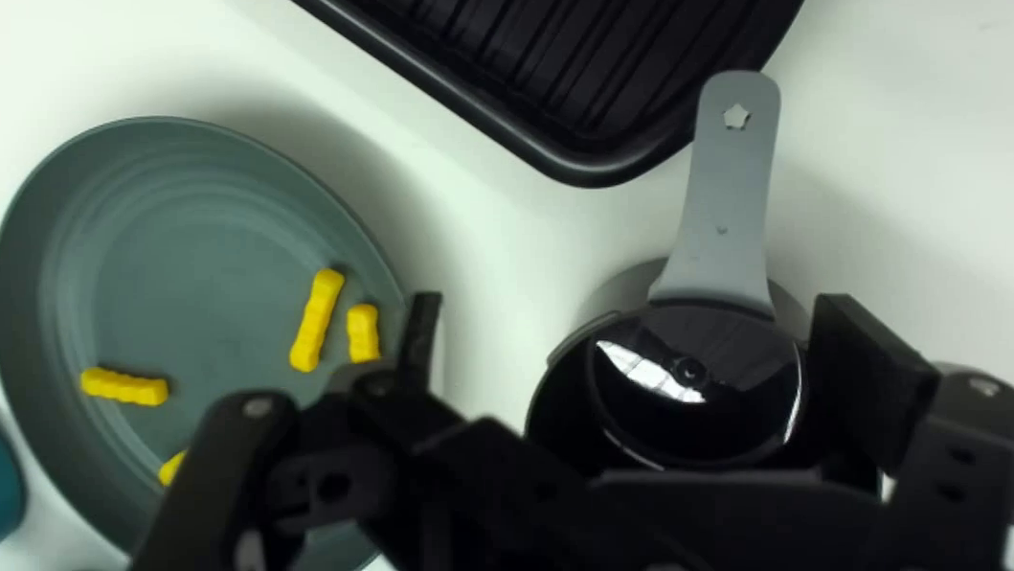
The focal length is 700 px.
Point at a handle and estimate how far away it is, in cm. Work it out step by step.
Pixel: (717, 261)
Endpoints: (712, 298), (740, 71)
Span in the image = sqrt((740 - 712)**2 + (298 - 71)**2) = 229 px
Physical span ~ 7.3 cm
Distance from the camera = focal length * physical span / span in the image = 700 * 7.3 / 229 = 22.3 cm
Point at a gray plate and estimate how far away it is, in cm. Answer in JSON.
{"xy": [172, 232], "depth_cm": 37.3}
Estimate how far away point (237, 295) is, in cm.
37.1
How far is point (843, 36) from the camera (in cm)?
26.8
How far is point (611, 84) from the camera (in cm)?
29.5
